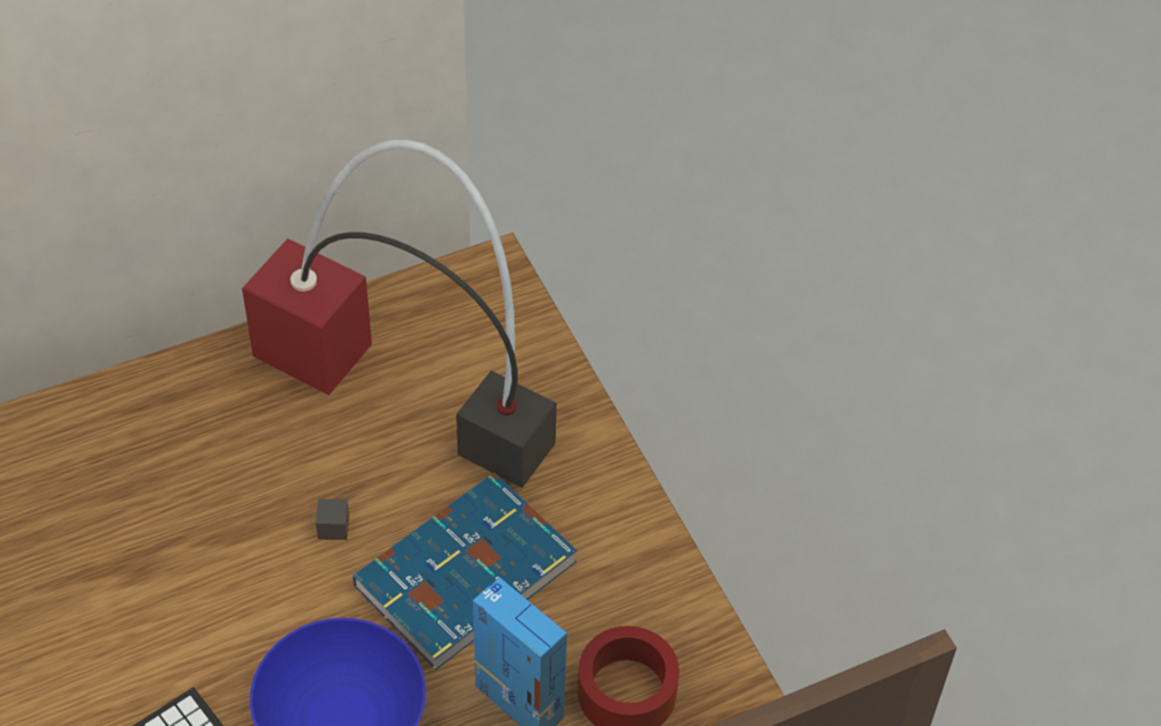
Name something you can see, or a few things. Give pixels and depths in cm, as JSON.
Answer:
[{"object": "box", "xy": [519, 656], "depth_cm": 204.4}, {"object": "book", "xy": [462, 566], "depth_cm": 224.4}]

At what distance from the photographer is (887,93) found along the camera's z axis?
11.861 ft

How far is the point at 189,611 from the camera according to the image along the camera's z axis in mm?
2229

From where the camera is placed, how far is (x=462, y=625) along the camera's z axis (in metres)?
2.200

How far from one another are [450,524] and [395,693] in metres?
0.210

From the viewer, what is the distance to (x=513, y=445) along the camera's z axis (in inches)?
89.62

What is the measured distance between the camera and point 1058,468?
10.311ft

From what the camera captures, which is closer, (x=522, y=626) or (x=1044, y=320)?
(x=522, y=626)

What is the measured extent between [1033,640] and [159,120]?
1429 millimetres

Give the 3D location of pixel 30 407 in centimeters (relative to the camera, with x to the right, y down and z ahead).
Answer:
(-63.0, 5.1, 238.6)

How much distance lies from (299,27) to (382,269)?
0.473 meters

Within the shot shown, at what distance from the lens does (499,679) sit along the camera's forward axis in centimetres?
211.9

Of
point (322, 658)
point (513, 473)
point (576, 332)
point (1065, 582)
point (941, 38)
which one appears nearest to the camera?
point (322, 658)

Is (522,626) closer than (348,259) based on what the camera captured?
Yes

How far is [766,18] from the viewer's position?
12.212ft

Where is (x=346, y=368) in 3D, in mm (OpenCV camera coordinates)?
(-272, 7, 2414)

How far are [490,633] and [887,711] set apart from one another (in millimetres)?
444

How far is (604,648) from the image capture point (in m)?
2.168
